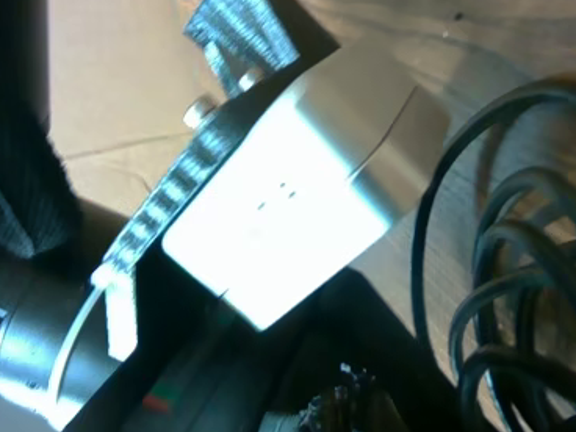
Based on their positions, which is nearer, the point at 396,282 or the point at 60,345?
the point at 60,345

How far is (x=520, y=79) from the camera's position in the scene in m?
0.119

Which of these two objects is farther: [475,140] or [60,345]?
[475,140]

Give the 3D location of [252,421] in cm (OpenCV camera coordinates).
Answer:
(-0.6, 4.0, 9.9)

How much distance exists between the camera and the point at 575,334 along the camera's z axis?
122 mm

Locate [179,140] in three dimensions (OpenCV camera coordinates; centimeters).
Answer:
(-16.3, -11.7, 82.2)

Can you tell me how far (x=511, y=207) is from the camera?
131mm

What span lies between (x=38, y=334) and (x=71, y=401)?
0.017 m

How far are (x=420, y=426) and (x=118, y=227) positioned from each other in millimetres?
92

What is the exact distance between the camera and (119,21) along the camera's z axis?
760mm

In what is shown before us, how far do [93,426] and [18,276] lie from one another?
0.050m

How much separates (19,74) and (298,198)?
76mm

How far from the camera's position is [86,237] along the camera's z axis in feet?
0.442

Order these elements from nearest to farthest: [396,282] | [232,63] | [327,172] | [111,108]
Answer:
1. [327,172]
2. [232,63]
3. [396,282]
4. [111,108]

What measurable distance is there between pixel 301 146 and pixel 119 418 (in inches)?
2.36

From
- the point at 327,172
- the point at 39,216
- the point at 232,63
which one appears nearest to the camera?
the point at 327,172

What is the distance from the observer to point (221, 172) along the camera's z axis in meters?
0.079

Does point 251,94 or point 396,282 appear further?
point 396,282

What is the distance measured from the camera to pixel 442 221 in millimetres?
174

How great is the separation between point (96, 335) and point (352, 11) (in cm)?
14.8

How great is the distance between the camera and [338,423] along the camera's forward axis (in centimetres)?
7.5

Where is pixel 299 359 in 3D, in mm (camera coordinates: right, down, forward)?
(3, 32, 113)

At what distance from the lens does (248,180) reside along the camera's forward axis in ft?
0.256
